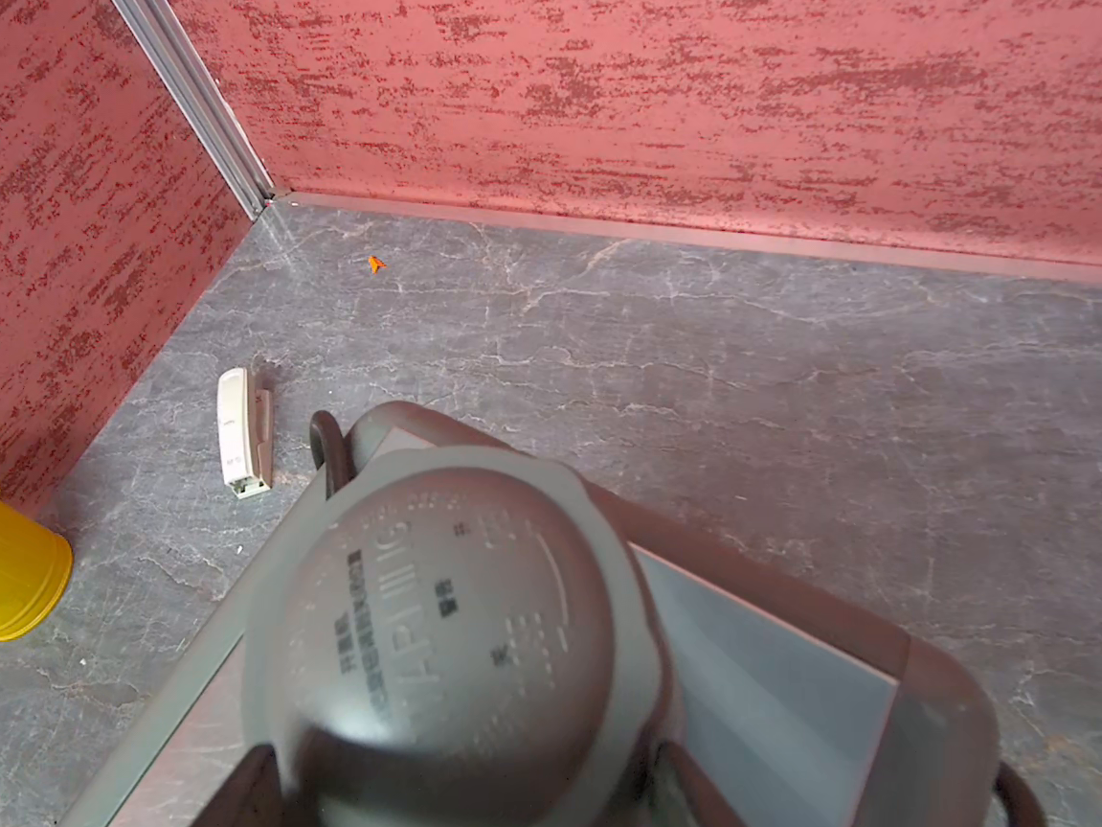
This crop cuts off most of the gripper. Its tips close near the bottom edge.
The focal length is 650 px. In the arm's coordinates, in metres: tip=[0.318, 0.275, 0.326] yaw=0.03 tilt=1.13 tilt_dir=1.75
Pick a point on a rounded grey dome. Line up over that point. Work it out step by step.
Rounded grey dome: pixel (445, 654)
Spot straight below the gripper: (460, 789)
Error right in the picture: about 0.003 m
Error up in the picture: about 0.013 m
Picture right, in the arm's axes = (cos(yaw), sin(yaw)) = (cos(0.03), sin(0.03)) = (1.000, 0.030)
Picture up, in the arm's axes = (-sin(yaw), cos(yaw)) = (-0.030, 1.000)
Move = error right * picture right + error up * picture up = 0.003 * (1.000, 0.030) + 0.013 * (-0.030, 1.000) = (0.003, 0.013) m
Target = tip + move = (0.318, 0.275) + (0.003, 0.013) = (0.321, 0.288) m
Length of the move = sqrt(0.003^2 + 0.013^2) = 0.013 m
Lined up already (within 0.02 m)? 0.013 < 0.02, so yes
